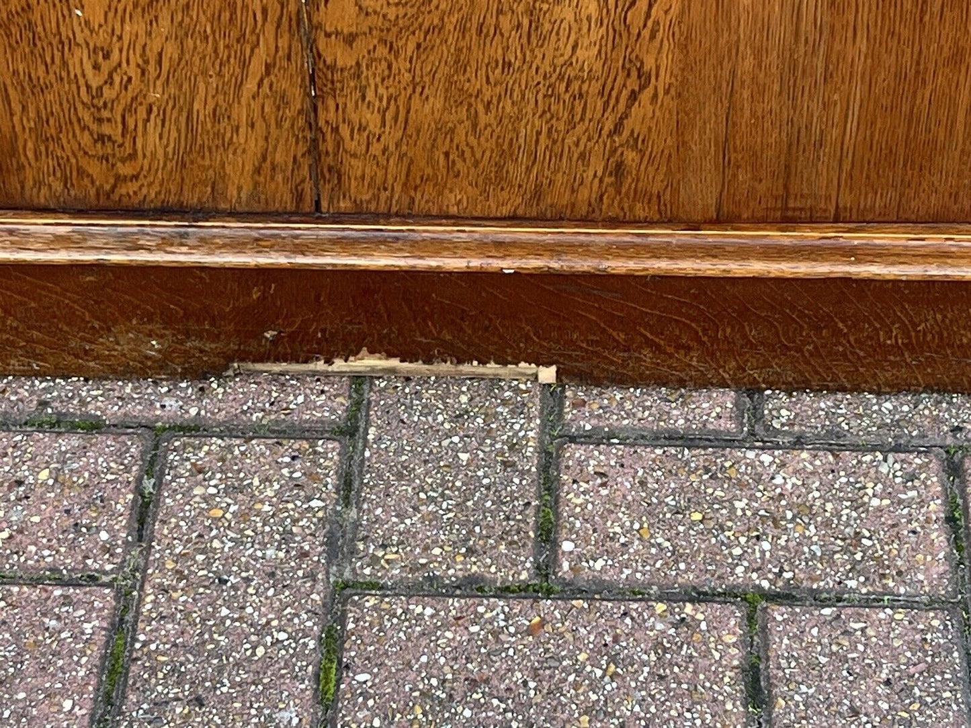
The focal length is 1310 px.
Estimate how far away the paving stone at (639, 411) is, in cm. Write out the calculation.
Edges: (565, 407), (734, 410)
Physical span ≈ 9.9 cm
Span in pixels = √((734 - 565)² + (410 - 407)²) = 169 px
Depth = focal length · physical span / span in pixels = 1310 · 9.9 / 169 = 76.7 cm
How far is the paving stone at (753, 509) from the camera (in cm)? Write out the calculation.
Edges: (559, 517), (945, 527)
Physical span ≈ 21.1 cm
Span in pixels = √((945 - 559)² + (527 - 517)²) = 386 px
Depth = focal length · physical span / span in pixels = 1310 · 21.1 / 386 = 71.6 cm
